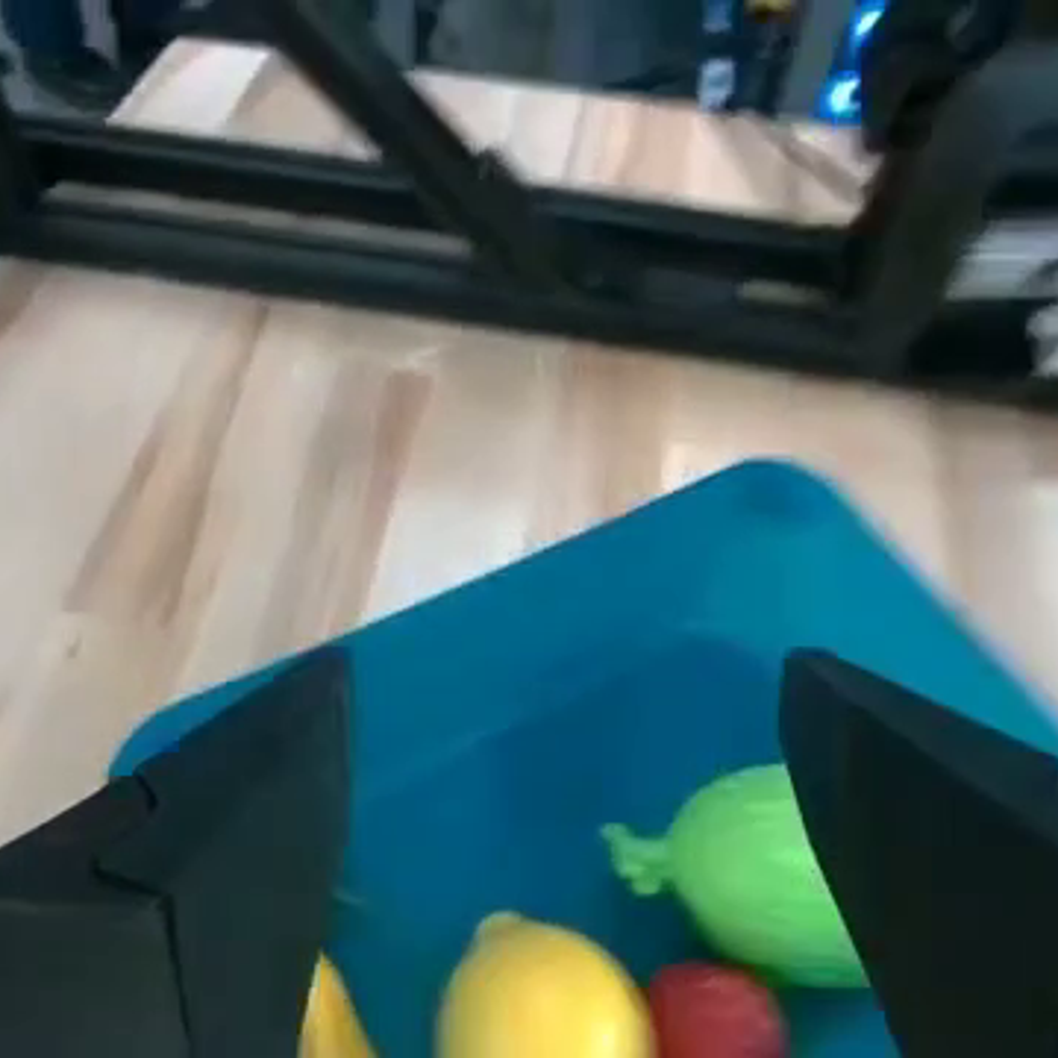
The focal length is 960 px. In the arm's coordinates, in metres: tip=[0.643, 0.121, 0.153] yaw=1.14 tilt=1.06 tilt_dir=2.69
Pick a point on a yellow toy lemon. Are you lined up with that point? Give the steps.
Yellow toy lemon: at (545, 1000)
Spot straight below the gripper: (536, 963)
Error right in the picture ≈ 0.002 m
Error up in the picture ≈ -0.008 m
Picture right, in the arm's axes = (cos(yaw), sin(yaw)) = (cos(1.14), sin(1.14)) = (0.418, 0.909)
Picture up, in the arm's axes = (-sin(yaw), cos(yaw)) = (-0.909, 0.418)
Move = error right × picture right + error up × picture up = 0.002 × (0.418, 0.909) + (-0.008) × (-0.909, 0.418) = (0.008, -0.002) m
Goal = tip + move = (0.643, 0.121) + (0.008, -0.002) = (0.651, 0.119) m
Length of the move = √(0.008² + (-0.002)²) = 0.008 m
Lined up (within 0.02 m)? 0.008 < 0.02, so yes
